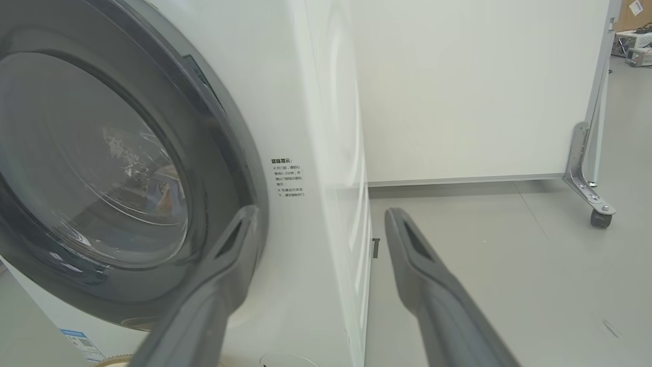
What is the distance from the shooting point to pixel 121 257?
1.367 ft

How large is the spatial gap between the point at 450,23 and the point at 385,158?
35.1cm

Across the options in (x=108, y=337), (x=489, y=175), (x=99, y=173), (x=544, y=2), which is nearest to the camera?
(x=99, y=173)

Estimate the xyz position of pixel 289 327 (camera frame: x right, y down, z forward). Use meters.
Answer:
(-0.050, 0.193, 0.426)

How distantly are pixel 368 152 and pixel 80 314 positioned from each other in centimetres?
71.2

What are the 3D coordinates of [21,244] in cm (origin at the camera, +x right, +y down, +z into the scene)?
(-41.4, 8.3, 40.2)

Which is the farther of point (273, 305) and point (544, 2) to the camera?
point (544, 2)

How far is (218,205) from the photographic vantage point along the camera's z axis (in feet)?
1.024

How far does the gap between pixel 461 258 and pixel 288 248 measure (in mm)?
540

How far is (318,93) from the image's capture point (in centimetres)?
30.0

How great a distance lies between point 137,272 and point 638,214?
1.086 metres

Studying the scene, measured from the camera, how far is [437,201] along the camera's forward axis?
3.151ft

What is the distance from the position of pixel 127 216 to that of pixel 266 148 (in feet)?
0.844

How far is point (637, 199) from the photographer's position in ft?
2.771

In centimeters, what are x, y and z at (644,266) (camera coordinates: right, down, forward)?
(65.2, 17.1, 66.5)

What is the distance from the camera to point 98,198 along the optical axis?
40.7 cm

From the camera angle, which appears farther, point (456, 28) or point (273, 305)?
point (456, 28)

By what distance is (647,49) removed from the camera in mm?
1782

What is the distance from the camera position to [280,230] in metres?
0.341

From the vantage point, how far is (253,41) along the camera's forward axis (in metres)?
0.251

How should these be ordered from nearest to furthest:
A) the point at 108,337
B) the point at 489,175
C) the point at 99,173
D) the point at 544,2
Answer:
1. the point at 99,173
2. the point at 108,337
3. the point at 544,2
4. the point at 489,175

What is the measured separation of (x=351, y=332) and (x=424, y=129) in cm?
57.2

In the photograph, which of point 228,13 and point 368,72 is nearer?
point 228,13
